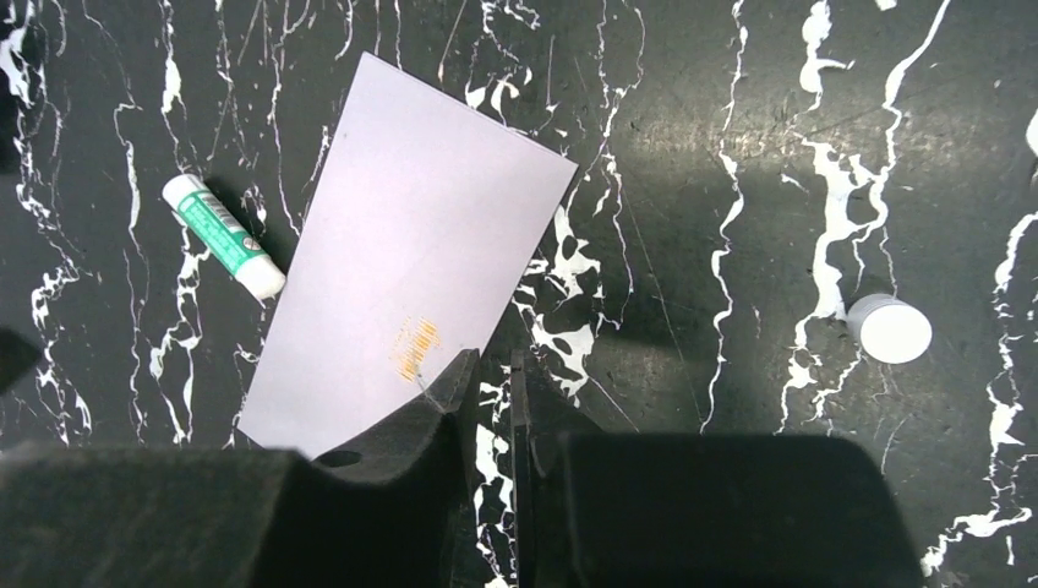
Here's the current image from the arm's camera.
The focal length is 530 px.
### Confirm or deny: the glue stick @ 189,196 is wider than 0.05 m. (Y/N)
N

### What is the length of the glue stick @ 189,196 at its widest or tallest, whichever is longer?
around 0.077 m

### Estimate the distance from the camera to the glue stick @ 189,196.
around 0.264 m

### Find the distance between the envelope and the camera.
around 0.235 m

### What's the length of the vector from the envelope @ 441,189 to the glue stick @ 189,196?
around 0.134 m

